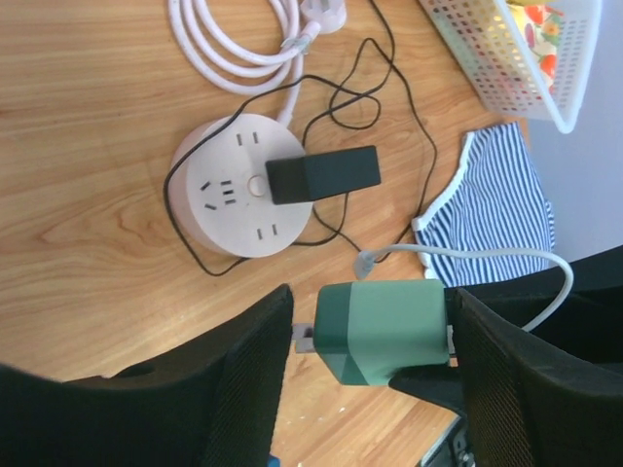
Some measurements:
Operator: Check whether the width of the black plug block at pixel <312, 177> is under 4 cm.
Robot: Yes.
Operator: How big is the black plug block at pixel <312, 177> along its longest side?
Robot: close to 81 mm
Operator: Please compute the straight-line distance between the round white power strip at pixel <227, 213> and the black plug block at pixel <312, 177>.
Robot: They're about 63 mm apart.
